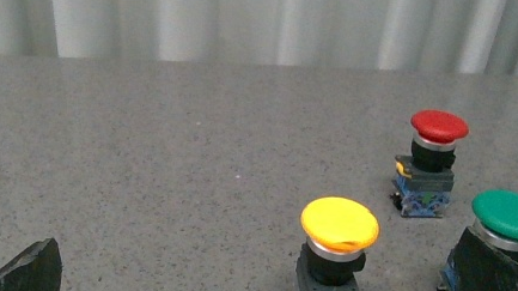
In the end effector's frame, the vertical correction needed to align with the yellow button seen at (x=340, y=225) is 8.1 cm down.
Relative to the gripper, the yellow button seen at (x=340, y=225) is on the right.
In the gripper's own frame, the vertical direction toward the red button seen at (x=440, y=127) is down.
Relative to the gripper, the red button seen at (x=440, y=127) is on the right.
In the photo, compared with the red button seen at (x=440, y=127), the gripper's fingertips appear lower.
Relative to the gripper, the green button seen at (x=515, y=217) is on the right.
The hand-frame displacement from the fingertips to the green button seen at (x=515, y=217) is 15.3 cm right, 8.5 cm down and 11.8 cm forward.
